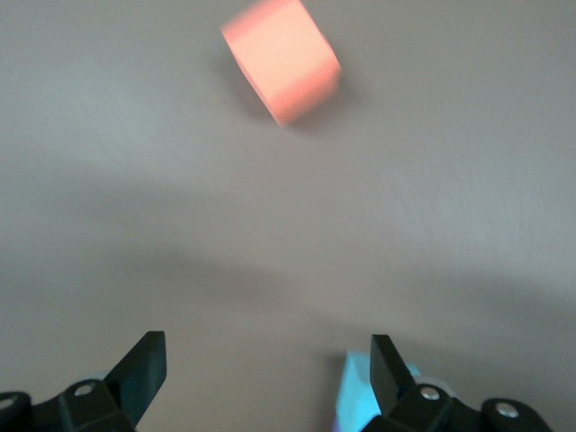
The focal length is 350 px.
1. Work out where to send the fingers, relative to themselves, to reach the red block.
right by 3 mm, then up by 175 mm, then forward by 97 mm
